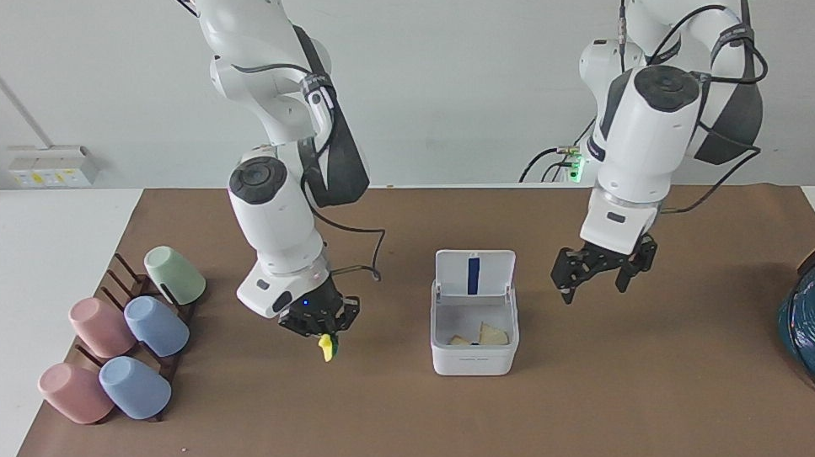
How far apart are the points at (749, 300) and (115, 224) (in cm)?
138.0
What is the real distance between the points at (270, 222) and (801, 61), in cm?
187.0
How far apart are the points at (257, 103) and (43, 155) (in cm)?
126.4
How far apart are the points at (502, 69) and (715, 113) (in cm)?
121.7
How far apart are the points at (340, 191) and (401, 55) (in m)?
1.107
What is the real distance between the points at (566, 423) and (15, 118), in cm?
203.5
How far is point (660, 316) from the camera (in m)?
1.039
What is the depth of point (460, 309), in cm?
102.1
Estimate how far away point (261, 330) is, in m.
1.003
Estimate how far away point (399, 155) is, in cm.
195.3
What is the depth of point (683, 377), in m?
0.960
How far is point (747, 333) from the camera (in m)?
1.020
